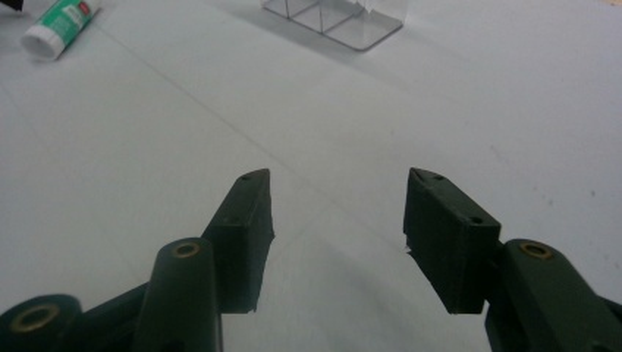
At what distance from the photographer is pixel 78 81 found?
0.25m

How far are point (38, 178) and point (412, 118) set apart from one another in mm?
232

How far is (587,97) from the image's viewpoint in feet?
0.66

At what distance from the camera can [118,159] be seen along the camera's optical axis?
0.644 ft

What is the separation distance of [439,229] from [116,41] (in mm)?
318

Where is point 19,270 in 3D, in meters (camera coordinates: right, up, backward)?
(-0.143, -0.047, -0.156)

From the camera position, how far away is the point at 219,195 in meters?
0.17

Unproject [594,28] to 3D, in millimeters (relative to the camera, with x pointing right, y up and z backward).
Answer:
(220, 114, -246)

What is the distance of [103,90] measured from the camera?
0.790 feet

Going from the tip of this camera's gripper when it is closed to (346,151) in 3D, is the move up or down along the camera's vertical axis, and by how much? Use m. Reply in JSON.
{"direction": "up", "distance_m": 0.021}

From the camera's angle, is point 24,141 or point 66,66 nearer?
point 24,141

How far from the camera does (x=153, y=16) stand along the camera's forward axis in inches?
12.10

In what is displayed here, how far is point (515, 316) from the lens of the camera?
0.06 meters

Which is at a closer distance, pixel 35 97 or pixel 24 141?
pixel 24 141

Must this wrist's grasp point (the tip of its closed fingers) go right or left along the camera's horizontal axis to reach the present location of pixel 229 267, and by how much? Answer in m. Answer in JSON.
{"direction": "left", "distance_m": 0.027}

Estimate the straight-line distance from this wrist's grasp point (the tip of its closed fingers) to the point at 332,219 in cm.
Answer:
5.1

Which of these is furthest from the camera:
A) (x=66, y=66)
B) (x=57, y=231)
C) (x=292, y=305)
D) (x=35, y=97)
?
(x=66, y=66)

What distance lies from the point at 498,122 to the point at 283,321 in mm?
168

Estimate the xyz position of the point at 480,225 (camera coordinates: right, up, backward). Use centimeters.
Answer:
(3.7, -1.1, -6.9)

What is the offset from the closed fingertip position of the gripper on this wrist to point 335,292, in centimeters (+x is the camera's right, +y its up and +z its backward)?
(0.2, -4.5, -2.7)

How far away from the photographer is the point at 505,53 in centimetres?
23.5

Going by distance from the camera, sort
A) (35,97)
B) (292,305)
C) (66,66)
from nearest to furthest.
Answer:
(292,305) → (35,97) → (66,66)

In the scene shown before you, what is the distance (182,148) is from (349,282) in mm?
129

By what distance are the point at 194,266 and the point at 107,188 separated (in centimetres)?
15.4

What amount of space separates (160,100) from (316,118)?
11.5 cm

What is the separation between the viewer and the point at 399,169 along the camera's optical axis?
0.582ft
